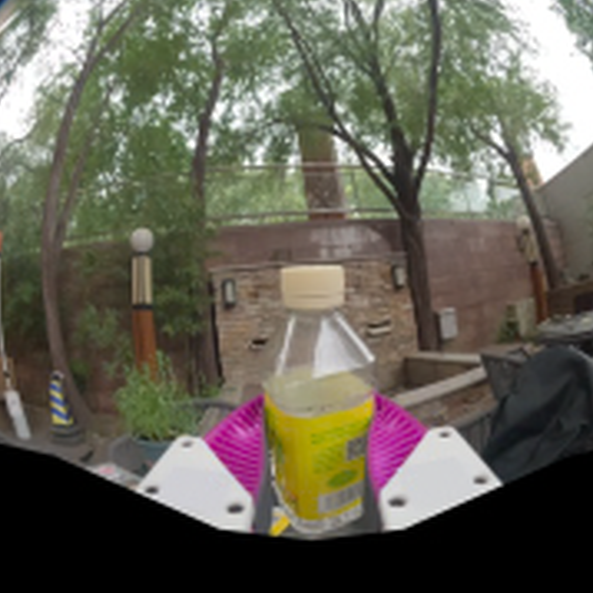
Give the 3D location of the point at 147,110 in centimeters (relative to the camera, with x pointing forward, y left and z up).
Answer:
(263.2, 188.3, 221.4)

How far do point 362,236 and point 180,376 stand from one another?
9.145 ft

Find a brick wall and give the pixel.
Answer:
[273, 273]

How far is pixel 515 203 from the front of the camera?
3.677m

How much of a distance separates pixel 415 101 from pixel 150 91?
355.0 cm

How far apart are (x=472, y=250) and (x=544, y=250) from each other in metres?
1.450

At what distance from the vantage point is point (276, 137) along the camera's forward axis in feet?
10.388

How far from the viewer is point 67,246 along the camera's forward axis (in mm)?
2563

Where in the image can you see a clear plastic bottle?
(319, 405)

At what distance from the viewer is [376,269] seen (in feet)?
12.061

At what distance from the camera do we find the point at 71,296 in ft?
8.327

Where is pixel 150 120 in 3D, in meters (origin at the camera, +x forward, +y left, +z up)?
(2.670, 1.806, 2.061)

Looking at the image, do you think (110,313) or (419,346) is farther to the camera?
(419,346)

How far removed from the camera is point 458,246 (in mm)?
3703

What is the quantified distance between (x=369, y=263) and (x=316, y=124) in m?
1.927

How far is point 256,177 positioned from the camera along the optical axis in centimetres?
328.5

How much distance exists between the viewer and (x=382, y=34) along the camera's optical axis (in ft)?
8.470
